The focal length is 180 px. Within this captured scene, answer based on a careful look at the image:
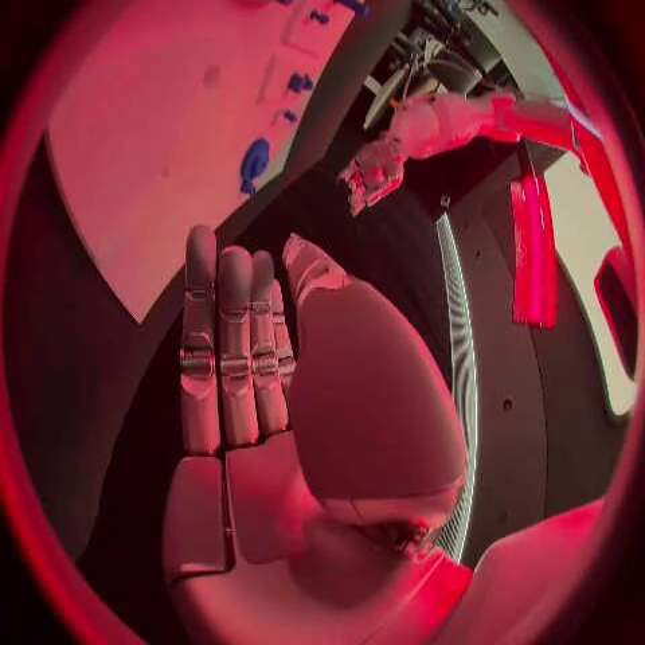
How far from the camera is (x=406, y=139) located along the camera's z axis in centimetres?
29.8
